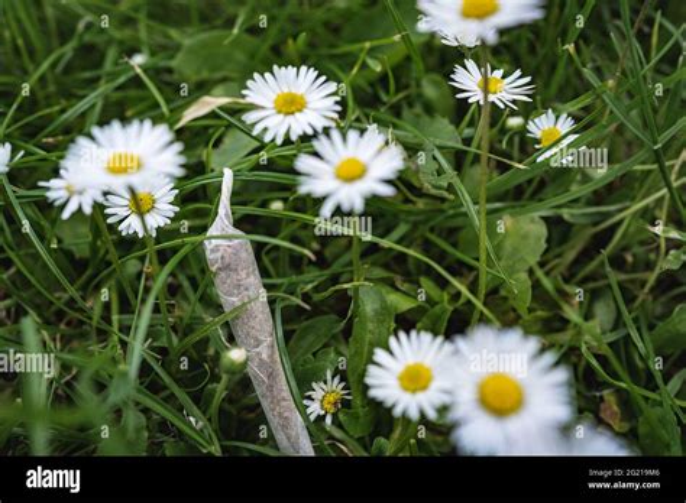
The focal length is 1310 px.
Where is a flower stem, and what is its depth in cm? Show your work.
Pixel: (484, 178)
Opposite edges: (475, 323), (484, 45)
Size in pixels = √((484 − 475)² + (323 − 45)²) = 278 px
Real size ≈ 6.3 cm
Distance = focal length × real size / size in pixels = 1310 × 6.3 / 278 = 29.7 cm
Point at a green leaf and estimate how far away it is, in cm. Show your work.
Pixel: (366, 336)
Opposite edges: (353, 403), (377, 288)
Size in pixels = √((377 − 353)² + (403 − 288)²) = 117 px
Real size ≈ 2.8 cm
Distance = focal length × real size / size in pixels = 1310 × 2.8 / 117 = 31.4 cm
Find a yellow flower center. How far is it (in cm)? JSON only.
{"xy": [501, 395], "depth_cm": 25.9}
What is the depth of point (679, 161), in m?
0.347
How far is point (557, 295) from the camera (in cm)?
34.9
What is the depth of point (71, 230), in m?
0.361
